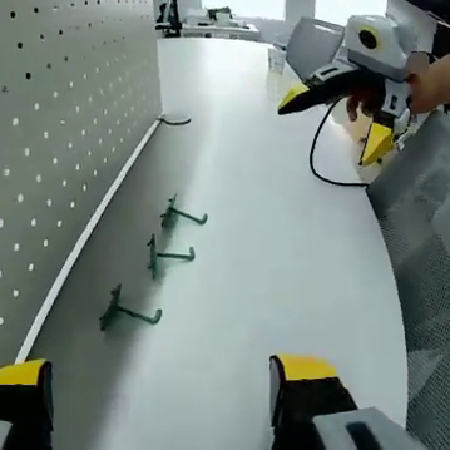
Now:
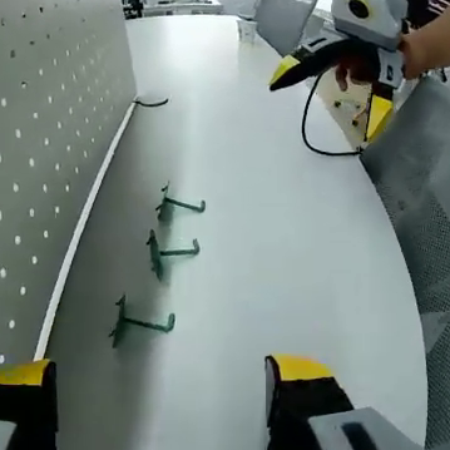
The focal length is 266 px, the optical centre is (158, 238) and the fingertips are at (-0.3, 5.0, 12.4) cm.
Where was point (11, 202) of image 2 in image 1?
[14, 212]
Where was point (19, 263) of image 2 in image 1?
[15, 268]
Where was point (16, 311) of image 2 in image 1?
[7, 310]
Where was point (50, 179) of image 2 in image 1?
[56, 195]
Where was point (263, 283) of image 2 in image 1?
[252, 292]
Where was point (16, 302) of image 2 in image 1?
[8, 302]
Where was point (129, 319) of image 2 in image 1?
[121, 307]
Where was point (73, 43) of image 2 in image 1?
[104, 58]
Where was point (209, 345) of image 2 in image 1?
[192, 340]
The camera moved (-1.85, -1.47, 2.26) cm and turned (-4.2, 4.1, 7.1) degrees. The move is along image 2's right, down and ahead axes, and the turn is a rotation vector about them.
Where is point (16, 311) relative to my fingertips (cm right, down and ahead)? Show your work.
In image 1: (7, 310)
Lens distortion: too large to triangulate
Depth by eye ≈ 16.1 cm
Right of the camera ≈ -9.9 cm
Down from the camera ≈ 5.1 cm
Offset = (right, down, depth) − fingertips = (-9.9, 5.1, 16.1) − (-0.3, 5.0, 12.4) = (-9.6, 0.1, 3.7) cm
Between the fingers? no
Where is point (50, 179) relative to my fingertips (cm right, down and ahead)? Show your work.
In image 1: (56, 195)
Lens distortion: too large to triangulate
Depth by eye ≈ 19.9 cm
Right of the camera ≈ -8.7 cm
Down from the camera ≈ -4.8 cm
Offset = (right, down, depth) − fingertips = (-8.7, -4.8, 19.9) − (-0.3, 5.0, 12.4) = (-8.4, -9.8, 7.5) cm
Between the fingers? no
